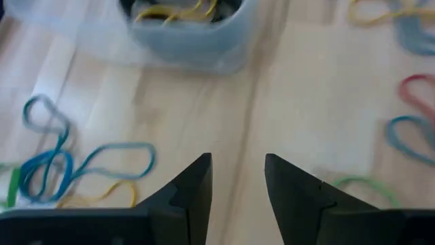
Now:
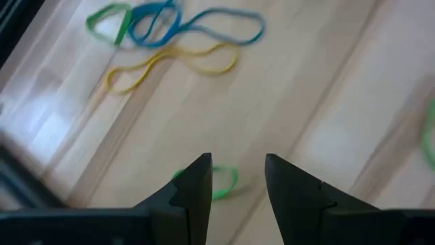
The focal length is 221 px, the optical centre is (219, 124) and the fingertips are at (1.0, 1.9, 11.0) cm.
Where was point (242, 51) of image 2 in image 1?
[139, 183]
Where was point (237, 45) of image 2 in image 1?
[133, 180]
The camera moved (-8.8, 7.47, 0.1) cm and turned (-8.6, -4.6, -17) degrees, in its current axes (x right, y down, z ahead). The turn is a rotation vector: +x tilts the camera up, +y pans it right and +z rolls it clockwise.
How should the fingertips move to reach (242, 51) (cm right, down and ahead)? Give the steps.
Same point in image 1: (139, 183)
Lens distortion: small
Corrected for the turn = (139, 183) rotated by (8.6, 4.6, 17) degrees = (151, 126)
Disparity in x = 151 - 242 = -91 px
Pixels from centre = 151 - 219 = -68 px
Depth = (focal length * move right - pixels from centre * move ahead) / disparity = (221 * (-8.8) - (-68) * 0.1) / (-91) = (-1944.8 - (-6.8)) / (-91) = -1938 / (-91) = 21.3 cm
Right of the camera = (x - centre x) * depth / focal length = (242 - 219) * 21.3 / 221 = 2.2 cm
Down from the camera = (y - centre y) * depth / focal length = (51 - 124) * 21.3 / 221 = -7.0 cm
Offset = (right, down, depth) - fingertips = (2.2, -7.0, 21.3) - (1.0, 1.9, 11.0) = (1.2, -8.9, 10.3) cm
Between the fingers? no
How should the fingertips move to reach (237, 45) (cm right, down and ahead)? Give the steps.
Same point in image 1: (133, 180)
Lens distortion: small
Corrected for the turn = (133, 180) rotated by (8.6, 4.6, 17) degrees = (147, 122)
Disparity in x = 147 - 237 = -90 px
Pixels from centre = 147 - 219 = -72 px
Depth = (focal length * move right - pixels from centre * move ahead) / disparity = (221 * (-8.8) - (-72) * 0.1) / (-90) = (-1944.8 - (-7.2)) / (-90) = -1937.6 / (-90) = 21.5 cm
Right of the camera = (x - centre x) * depth / focal length = (237 - 219) * 21.5 / 221 = 1.8 cm
Down from the camera = (y - centre y) * depth / focal length = (45 - 124) * 21.5 / 221 = -7.7 cm
Offset = (right, down, depth) - fingertips = (1.8, -7.7, 21.5) - (1.0, 1.9, 11.0) = (0.8, -9.6, 10.5) cm
Between the fingers? no
